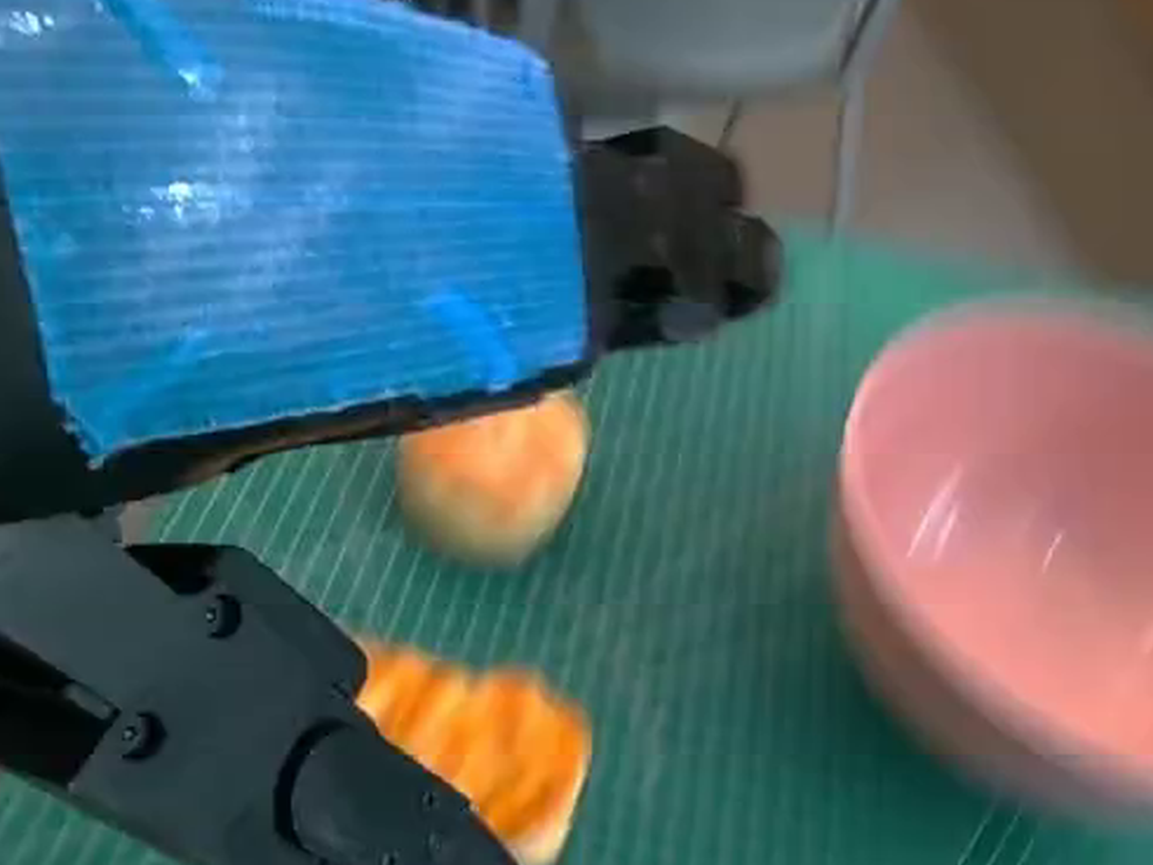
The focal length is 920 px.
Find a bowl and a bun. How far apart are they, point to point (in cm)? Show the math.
Bowl: at (1097, 586), depth ≈ 36.7 cm
Bun: at (491, 480), depth ≈ 33.8 cm
Difference across the image ≈ 24.3 cm
Depth difference = 36.7 − 33.8 = 2.9 cm
Distance = √(difference across the image² + depth difference²) = √(24.3² + 2.9²) = 24.5 cm
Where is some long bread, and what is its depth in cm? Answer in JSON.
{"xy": [477, 753], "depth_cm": 27.5}
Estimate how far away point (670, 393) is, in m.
0.428
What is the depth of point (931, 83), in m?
1.931
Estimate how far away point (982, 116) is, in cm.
188.3
